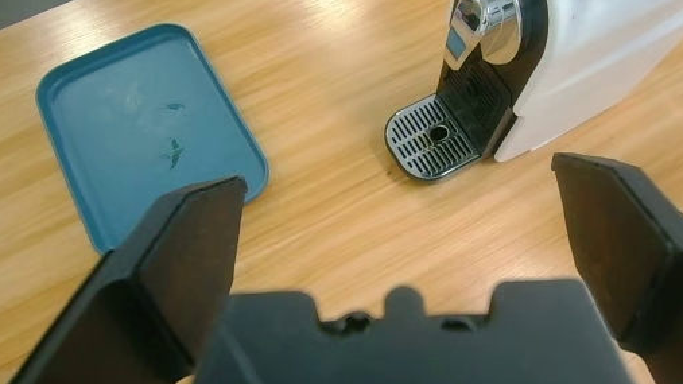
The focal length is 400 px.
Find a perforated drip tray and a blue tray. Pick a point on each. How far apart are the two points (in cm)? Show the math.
Perforated drip tray: pixel (429, 143), depth ≈ 39.9 cm
Blue tray: pixel (144, 123), depth ≈ 41.1 cm
Gap in the image plane ≈ 29.3 cm
Depth gap = 41.1 − 39.9 = 1.2 cm
Straight-line distance = √(gap in the image plane² + depth gap²) = √(29.3² + 1.2²) = 29.3 cm
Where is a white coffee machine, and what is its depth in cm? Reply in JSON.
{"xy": [571, 4], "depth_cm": 23.6}
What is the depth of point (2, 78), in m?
0.421
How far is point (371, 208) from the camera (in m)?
0.398
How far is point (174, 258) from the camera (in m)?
0.083
